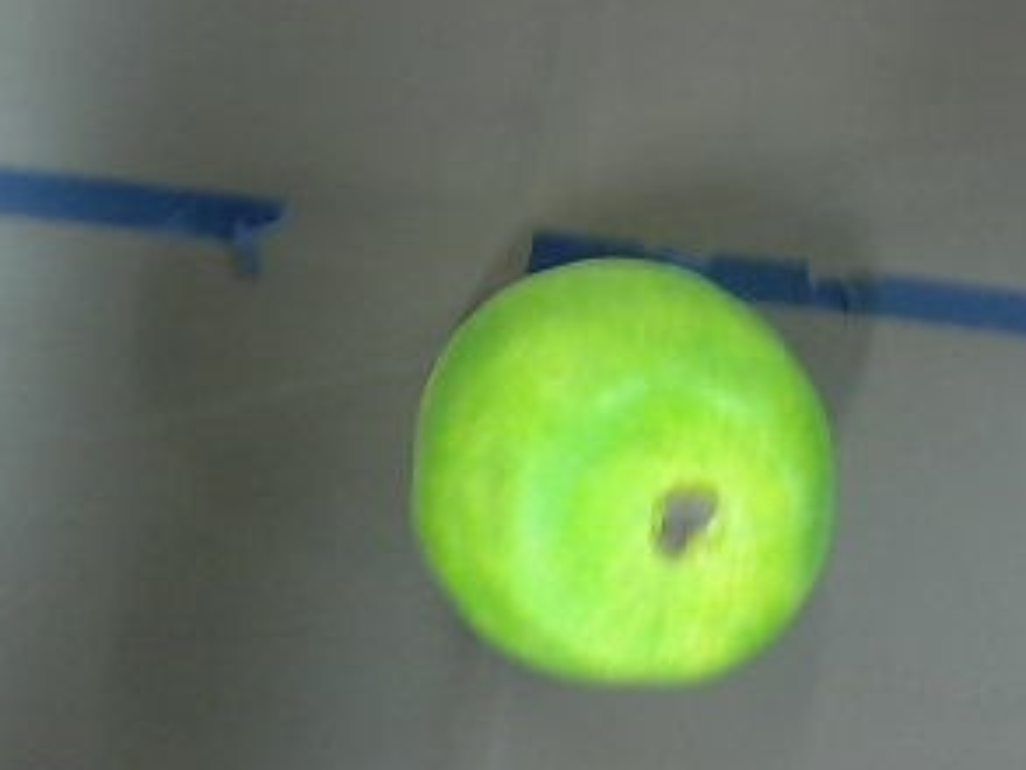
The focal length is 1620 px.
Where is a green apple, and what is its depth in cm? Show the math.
Pixel: (618, 446)
Endpoints: (623, 260), (623, 684)
Size in the image = 684 − 260 = 424 px
Real size ≈ 7.6 cm
Depth = focal length × real size / size in the image = 1620 × 7.6 / 424 = 29.0 cm
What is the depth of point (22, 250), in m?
0.324
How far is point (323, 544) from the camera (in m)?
0.342
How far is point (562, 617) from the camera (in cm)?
28.4
